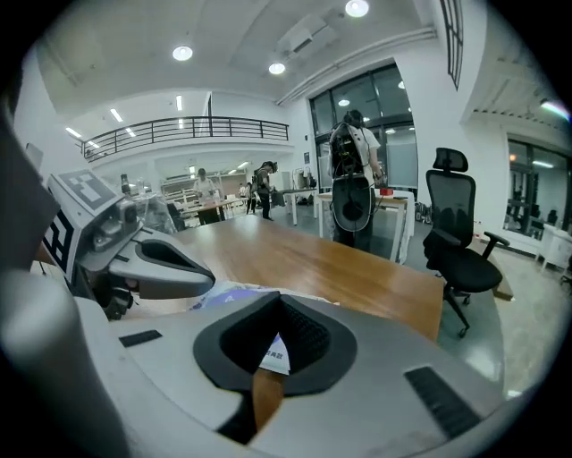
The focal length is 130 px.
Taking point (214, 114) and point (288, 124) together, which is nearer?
point (214, 114)

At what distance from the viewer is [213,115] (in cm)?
323.9

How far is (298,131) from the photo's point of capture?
4.213m

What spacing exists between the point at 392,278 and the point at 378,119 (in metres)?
4.353

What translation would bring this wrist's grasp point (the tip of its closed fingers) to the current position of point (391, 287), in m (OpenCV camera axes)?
(0.207, 0.058, 0.091)

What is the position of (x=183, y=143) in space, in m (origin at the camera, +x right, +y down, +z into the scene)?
(-2.758, -2.327, 2.862)

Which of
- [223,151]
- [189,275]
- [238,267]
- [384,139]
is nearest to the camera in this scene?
[189,275]

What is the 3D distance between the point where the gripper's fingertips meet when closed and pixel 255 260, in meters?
0.263

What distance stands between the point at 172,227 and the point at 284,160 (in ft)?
16.265

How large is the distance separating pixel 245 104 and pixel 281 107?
144.1cm

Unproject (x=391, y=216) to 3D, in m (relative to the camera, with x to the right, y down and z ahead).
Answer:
(2.515, -0.272, 2.660)

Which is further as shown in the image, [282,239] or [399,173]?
[399,173]

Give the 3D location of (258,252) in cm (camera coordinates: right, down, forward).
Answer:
(-7.4, 7.6, 39.9)

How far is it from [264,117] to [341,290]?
5587mm

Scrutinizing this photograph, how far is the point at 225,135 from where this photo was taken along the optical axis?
3593 mm

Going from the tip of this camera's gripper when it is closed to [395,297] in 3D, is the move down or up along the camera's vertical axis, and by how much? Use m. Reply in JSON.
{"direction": "down", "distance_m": 0.066}

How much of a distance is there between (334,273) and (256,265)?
0.630ft

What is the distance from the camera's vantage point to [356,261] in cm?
29.5

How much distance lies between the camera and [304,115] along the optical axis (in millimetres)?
3806

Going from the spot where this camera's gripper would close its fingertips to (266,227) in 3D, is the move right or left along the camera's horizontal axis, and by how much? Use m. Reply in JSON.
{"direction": "left", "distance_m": 0.069}

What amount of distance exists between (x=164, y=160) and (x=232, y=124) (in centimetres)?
237.2

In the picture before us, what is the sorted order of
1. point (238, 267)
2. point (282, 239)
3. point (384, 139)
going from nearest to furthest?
point (238, 267) < point (282, 239) < point (384, 139)

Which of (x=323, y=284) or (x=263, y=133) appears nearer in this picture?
(x=323, y=284)

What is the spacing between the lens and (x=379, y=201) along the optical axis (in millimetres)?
1029

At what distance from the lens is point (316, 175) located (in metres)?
4.410

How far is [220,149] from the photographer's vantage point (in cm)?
351.0

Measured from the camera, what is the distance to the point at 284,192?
2664 mm
